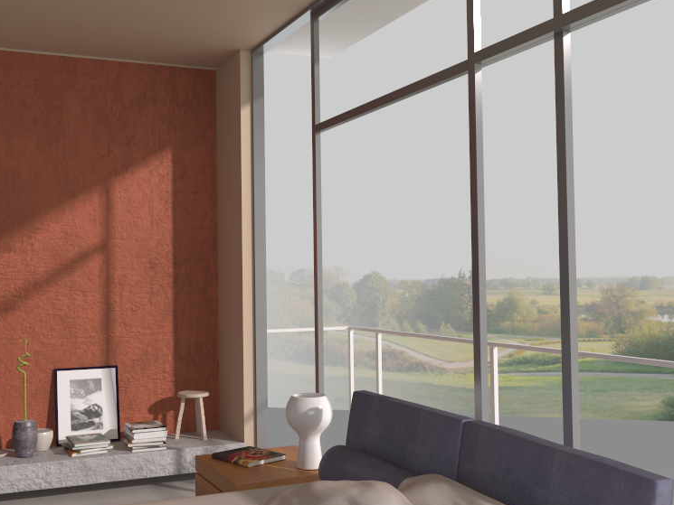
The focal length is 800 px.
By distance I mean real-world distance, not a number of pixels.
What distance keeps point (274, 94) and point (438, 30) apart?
5.03 metres

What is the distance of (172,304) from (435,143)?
56.4 ft

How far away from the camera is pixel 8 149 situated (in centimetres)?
568

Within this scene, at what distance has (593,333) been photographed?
70.3 feet

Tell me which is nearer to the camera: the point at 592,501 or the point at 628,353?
the point at 592,501

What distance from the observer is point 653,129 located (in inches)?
836

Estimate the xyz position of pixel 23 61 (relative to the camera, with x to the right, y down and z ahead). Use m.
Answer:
(-2.29, -1.40, 5.75)

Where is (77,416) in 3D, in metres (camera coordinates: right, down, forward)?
(-1.89, 1.20, 5.76)

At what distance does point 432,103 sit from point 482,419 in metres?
19.8

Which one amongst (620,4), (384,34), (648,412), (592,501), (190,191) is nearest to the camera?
(592,501)

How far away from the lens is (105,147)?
5.99m

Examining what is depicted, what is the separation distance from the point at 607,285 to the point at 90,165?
58.7 feet

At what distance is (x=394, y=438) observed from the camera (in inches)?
126

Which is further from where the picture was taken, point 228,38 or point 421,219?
point 421,219

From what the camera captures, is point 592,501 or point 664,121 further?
point 664,121

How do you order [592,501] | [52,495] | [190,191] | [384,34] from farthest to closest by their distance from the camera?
1. [384,34]
2. [190,191]
3. [52,495]
4. [592,501]

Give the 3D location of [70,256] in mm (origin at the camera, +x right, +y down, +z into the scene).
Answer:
(-1979, 27, 5850)

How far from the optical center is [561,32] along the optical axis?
3.06 metres

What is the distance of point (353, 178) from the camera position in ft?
75.5

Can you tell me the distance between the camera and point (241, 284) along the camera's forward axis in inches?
231

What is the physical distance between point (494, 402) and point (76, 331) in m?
3.09

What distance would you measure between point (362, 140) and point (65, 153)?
1753 centimetres

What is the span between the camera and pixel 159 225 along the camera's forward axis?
616cm
